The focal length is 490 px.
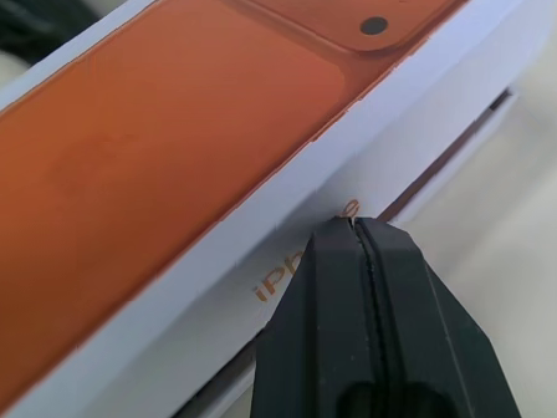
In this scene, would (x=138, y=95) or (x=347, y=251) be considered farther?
(x=138, y=95)

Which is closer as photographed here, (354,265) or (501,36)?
(354,265)

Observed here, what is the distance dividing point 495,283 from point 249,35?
0.313 ft

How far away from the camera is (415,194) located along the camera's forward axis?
131 millimetres

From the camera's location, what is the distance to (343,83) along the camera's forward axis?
0.324ft

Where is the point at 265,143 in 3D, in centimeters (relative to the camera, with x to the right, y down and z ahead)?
(-0.2, -1.3, 9.5)

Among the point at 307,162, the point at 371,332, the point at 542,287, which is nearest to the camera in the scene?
the point at 371,332

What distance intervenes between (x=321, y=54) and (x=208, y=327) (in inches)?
2.41

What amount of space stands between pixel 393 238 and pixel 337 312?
0.87 inches

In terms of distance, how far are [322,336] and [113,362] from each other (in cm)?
3.8

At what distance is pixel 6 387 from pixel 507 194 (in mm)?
138

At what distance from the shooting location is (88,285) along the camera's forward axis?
0.088 metres

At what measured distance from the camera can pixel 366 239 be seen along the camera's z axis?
8.2 cm

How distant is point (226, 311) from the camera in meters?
0.090

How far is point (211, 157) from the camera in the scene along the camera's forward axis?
97 mm

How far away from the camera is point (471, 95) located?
0.358ft

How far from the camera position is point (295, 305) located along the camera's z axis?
6.9 centimetres

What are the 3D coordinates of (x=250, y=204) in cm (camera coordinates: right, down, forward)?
(-0.5, -0.1, 8.8)

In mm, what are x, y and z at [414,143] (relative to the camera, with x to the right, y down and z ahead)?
(29, -14, 103)

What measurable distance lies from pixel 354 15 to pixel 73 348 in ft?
0.289

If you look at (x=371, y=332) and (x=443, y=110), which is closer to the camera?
(x=371, y=332)

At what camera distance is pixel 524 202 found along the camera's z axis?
5.82 inches

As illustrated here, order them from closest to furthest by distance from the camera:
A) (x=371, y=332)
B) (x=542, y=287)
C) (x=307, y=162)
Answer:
(x=371, y=332), (x=307, y=162), (x=542, y=287)
